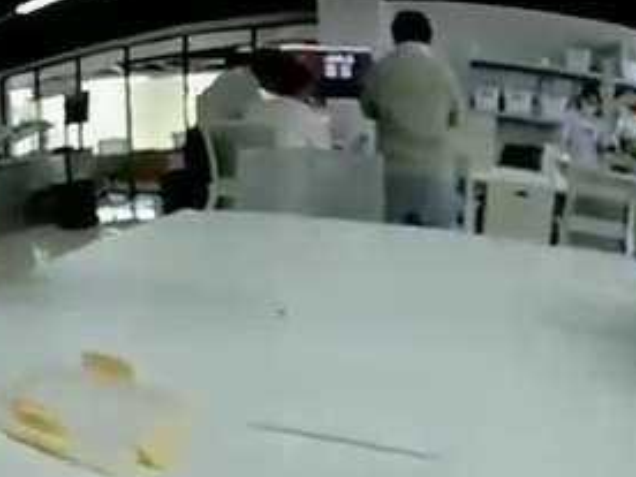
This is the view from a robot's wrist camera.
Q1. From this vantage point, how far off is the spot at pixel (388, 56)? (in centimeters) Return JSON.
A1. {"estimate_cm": 249.5}

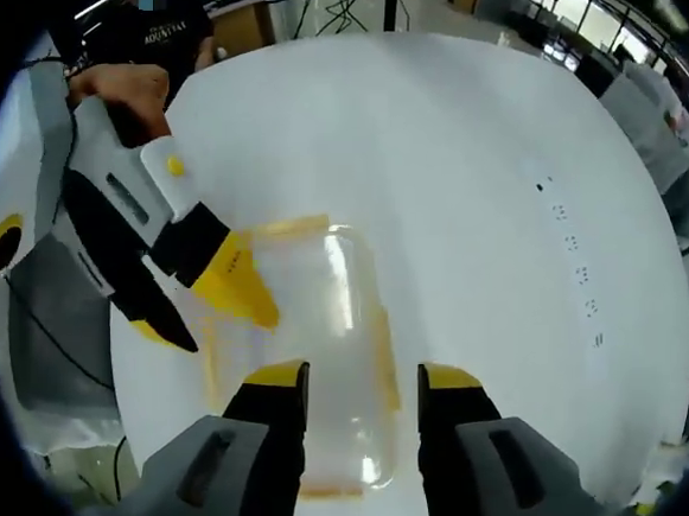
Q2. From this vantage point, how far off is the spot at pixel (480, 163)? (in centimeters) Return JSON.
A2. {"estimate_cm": 25.4}

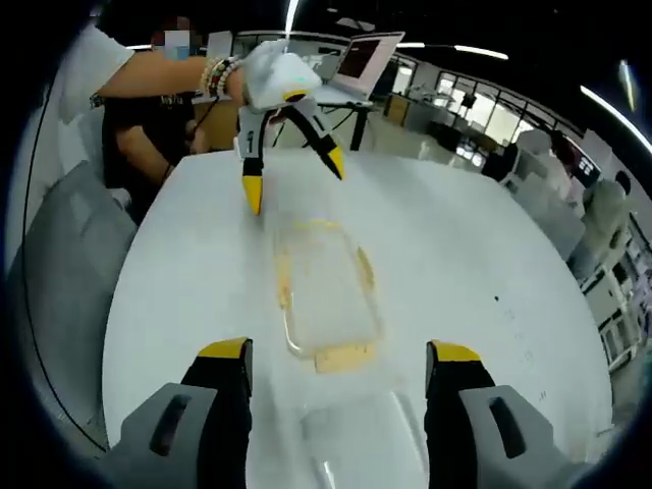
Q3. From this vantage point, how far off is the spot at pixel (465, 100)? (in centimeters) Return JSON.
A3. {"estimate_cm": 356.1}

